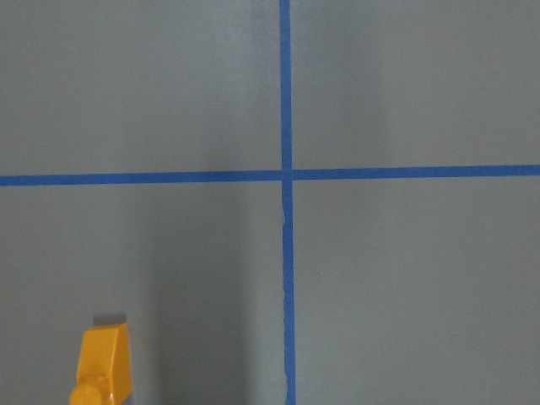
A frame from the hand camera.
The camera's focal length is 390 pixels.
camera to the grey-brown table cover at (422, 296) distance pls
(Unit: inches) roughly 14.0 inches
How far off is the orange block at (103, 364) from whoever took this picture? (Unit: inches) roughly 13.1 inches
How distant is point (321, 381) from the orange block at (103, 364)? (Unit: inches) roughly 7.5 inches
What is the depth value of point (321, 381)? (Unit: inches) roughly 14.0 inches
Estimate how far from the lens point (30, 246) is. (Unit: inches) roughly 14.7 inches
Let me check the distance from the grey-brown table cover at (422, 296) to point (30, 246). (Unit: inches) roughly 14.6 inches
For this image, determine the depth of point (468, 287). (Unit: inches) roughly 14.0 inches
